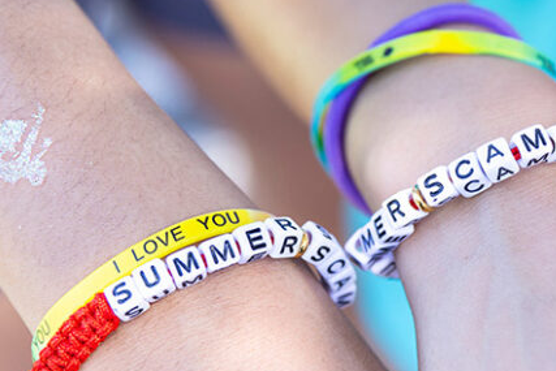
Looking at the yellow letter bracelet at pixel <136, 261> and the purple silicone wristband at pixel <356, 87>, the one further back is the purple silicone wristband.
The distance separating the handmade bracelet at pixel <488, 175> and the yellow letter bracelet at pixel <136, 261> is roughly 0.075 metres.
